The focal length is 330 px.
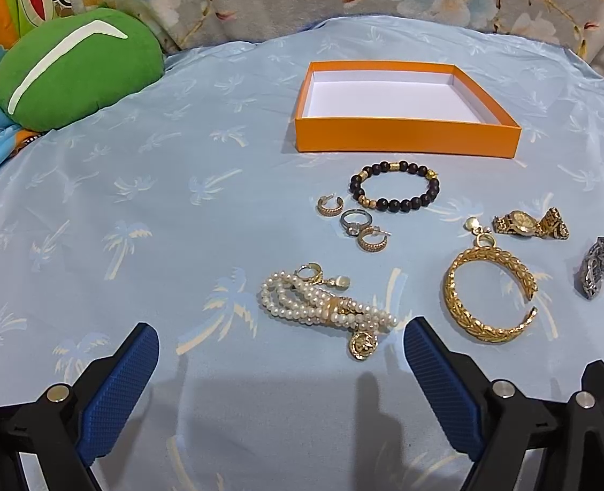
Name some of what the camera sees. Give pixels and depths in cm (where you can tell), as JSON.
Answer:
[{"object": "gold watch", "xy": [528, 222], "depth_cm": 18.8}, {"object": "pearl bracelet", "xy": [327, 305]}, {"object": "empty orange box", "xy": [407, 139], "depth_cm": 26.0}, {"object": "black bead bracelet", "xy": [394, 190]}, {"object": "silver watch", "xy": [600, 265]}, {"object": "gold bangle", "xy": [488, 292]}]

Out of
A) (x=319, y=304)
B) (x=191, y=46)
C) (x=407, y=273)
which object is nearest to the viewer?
(x=319, y=304)

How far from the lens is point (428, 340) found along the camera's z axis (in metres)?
0.10

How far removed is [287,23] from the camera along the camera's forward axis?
0.55 m

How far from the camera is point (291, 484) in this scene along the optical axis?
10.6cm

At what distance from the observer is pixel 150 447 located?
116mm

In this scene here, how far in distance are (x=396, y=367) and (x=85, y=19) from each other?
0.78m

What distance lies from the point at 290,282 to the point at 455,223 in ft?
0.39

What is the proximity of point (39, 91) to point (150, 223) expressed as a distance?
1.526ft

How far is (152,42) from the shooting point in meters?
0.54

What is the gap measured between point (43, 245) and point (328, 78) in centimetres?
40.1

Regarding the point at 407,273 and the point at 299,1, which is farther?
the point at 299,1

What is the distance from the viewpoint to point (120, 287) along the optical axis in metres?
0.18

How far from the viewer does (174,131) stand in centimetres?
34.6

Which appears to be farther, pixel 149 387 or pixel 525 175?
pixel 525 175

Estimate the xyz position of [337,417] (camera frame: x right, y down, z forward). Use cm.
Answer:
(1.6, 7.3, 12.6)

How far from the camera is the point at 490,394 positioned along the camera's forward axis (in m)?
0.07

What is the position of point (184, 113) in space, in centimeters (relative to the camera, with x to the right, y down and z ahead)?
(-15.2, -17.1, 38.4)
